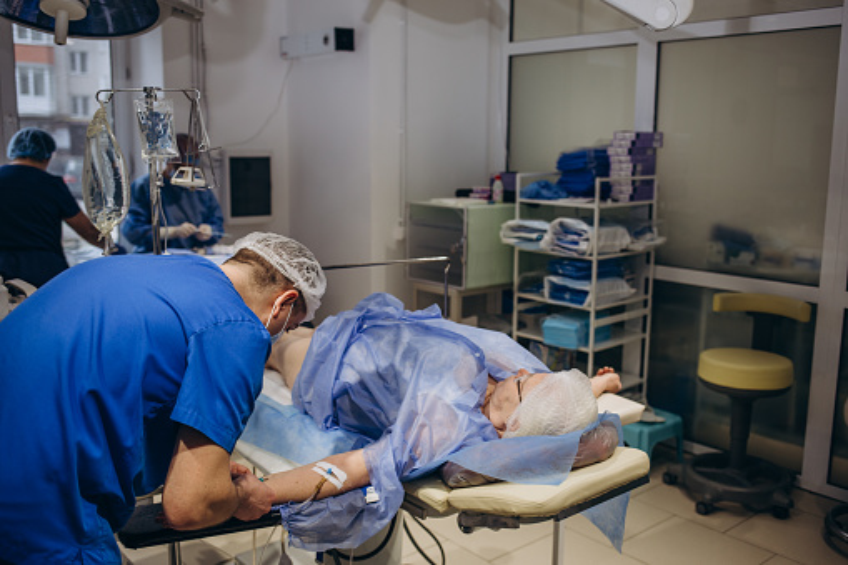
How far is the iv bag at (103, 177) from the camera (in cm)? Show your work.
Edges: (104, 107), (104, 234)
Real size ~ 36.1 cm
Size in pixels = 234 - 107 = 127 px
Focal length ~ 790 px
Distance = focal length * real size / size in pixels = 790 * 36.1 / 127 = 224.6 cm
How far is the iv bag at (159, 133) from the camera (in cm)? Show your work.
Edges: (153, 99), (161, 159)
Real size ~ 17.0 cm
Size in pixels = sqrt((161 - 153)**2 + (159 - 99)**2) = 61 px
Distance = focal length * real size / size in pixels = 790 * 17.0 / 61 = 220.2 cm
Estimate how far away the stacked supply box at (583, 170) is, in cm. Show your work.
Edges: (556, 166), (609, 166)
Real size ~ 24.7 cm
Size in pixels = 609 - 556 = 53 px
Distance = focal length * real size / size in pixels = 790 * 24.7 / 53 = 368.2 cm
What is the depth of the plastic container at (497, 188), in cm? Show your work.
Edges: (497, 174), (497, 202)
Real size ~ 14.6 cm
Size in pixels = 202 - 174 = 28 px
Distance = focal length * real size / size in pixels = 790 * 14.6 / 28 = 411.9 cm
